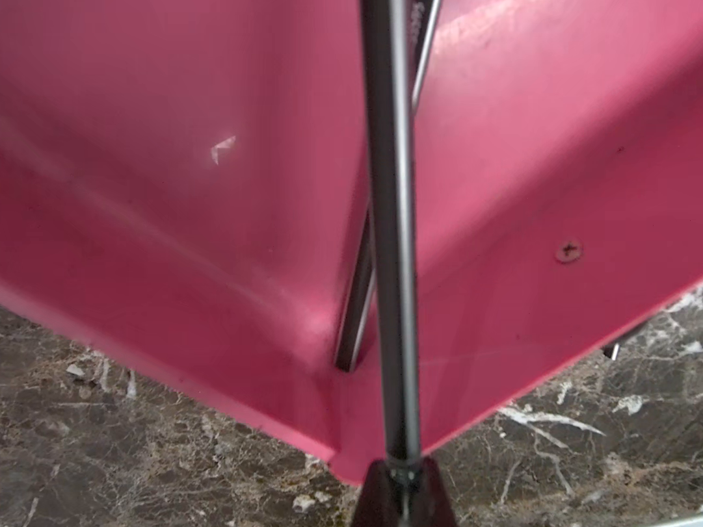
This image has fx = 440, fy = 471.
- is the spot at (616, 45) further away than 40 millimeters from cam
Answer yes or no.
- yes
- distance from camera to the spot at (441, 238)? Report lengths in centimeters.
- about 12.3 centimeters
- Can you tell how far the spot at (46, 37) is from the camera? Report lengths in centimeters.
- about 9.2 centimeters
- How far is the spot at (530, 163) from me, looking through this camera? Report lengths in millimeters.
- about 110 millimeters
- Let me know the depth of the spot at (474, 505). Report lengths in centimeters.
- about 28.4 centimeters
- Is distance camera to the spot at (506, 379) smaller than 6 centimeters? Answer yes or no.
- no
